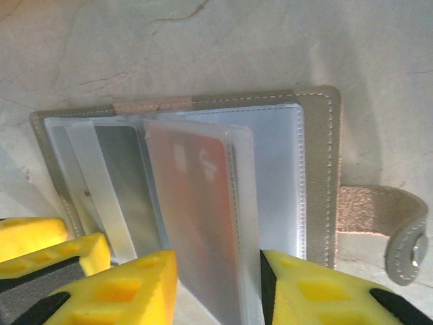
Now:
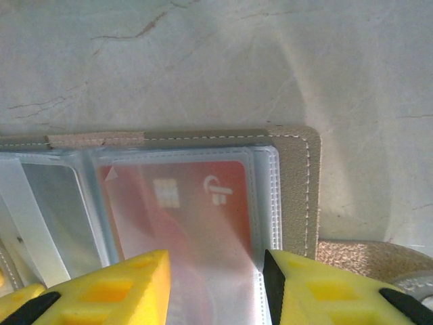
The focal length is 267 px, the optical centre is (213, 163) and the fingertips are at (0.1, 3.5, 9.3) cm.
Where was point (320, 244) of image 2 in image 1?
[341, 189]
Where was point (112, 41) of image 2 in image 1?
[168, 23]
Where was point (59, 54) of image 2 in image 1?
[124, 36]
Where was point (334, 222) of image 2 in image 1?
[354, 169]
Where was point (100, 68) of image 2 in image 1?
[157, 46]
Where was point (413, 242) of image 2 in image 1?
[423, 184]
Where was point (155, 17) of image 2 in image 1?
[204, 0]
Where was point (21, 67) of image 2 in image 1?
[92, 49]
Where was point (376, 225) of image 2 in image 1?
[391, 171]
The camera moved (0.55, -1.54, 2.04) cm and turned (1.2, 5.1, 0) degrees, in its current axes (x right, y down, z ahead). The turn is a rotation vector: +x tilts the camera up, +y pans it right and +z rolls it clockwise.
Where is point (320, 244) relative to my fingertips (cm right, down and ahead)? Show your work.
Match in image 1: (341, 189)
Lens distortion: small
With the camera's turn undone = (341, 189) rotated by (-1.2, -5.1, 0) degrees = (313, 194)
Shift in y = 194 - 244 = -50 px
Pixels from centre = 194 - 163 = 31 px
Depth = (focal length · move down - pixels from centre · move ahead) / shift = (267 · (-1.54) - 31 · 2.04) / (-50) = (-411.18 - 63.24) / (-50) = -474.42 / (-50) = 9.5 cm
Right of the camera = (x - centre x) · depth / focal length = (320 - 213) · 9.5 / 267 = 3.8 cm
Down from the camera = (y - centre y) · depth / focal length = (244 - 163) · 9.5 / 267 = 2.9 cm
From the fingertips = (right, down, depth) - fingertips = (3.8, 2.9, 9.5) - (0.1, 3.5, 9.3) = (3.7, -0.6, 0.2) cm
Between the fingers? maybe
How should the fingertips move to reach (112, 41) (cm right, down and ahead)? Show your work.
Match in image 1: (168, 23)
Lens distortion: small
With the camera's turn undone = (168, 23) rotated by (-1.2, -5.1, 0) degrees = (144, 27)
Shift in x = 144 - 112 = 32 px
Pixels from centre = 144 - 213 = -69 px
Depth = (focal length · move right - pixels from centre · move ahead) / shift = (267 · 0.55 - (-69) · 2.04) / 32 = (146.85 - (-140.76)) / 32 = 287.61 / 32 = 9.0 cm
Right of the camera = (x - centre x) · depth / focal length = (112 - 213) · 9.0 / 267 = -3.4 cm
Down from the camera = (y - centre y) · depth / focal length = (41 - 163) · 9.0 / 267 = -4.1 cm
From the fingertips = (right, down, depth) - fingertips = (-3.4, -4.1, 9.0) - (0.1, 3.5, 9.3) = (-3.5, -7.6, -0.3) cm
Between the fingers? no
